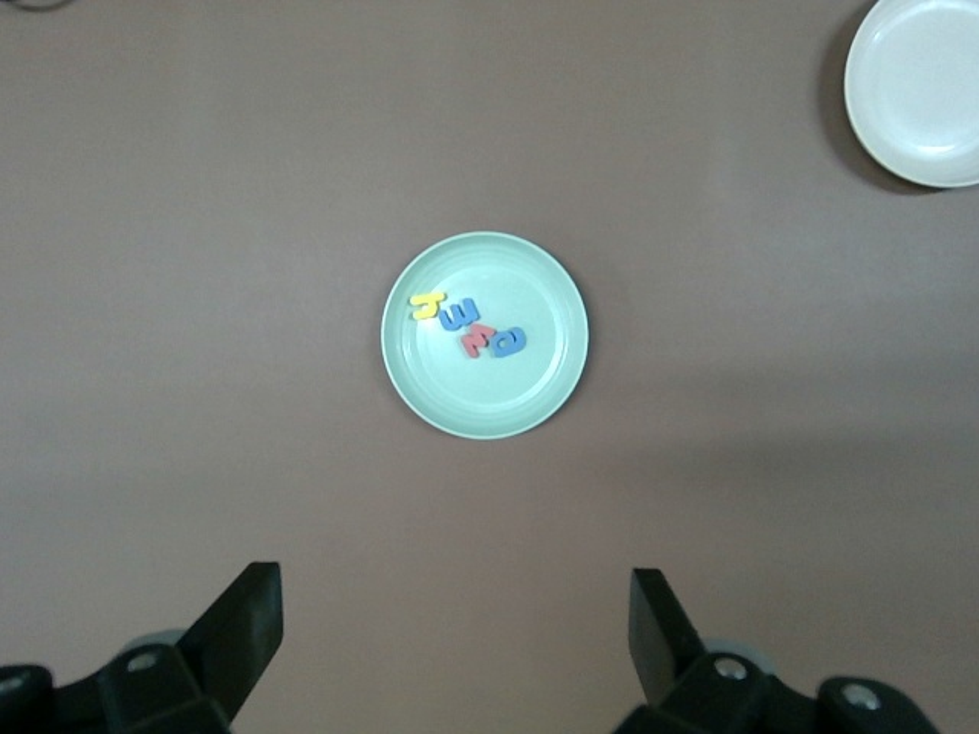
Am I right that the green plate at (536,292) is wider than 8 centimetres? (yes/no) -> Yes.
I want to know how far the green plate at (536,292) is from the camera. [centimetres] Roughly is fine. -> I'd estimate 59 centimetres.
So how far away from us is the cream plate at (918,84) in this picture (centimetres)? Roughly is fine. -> 56 centimetres, roughly.
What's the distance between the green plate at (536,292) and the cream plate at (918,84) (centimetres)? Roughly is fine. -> About 41 centimetres apart.
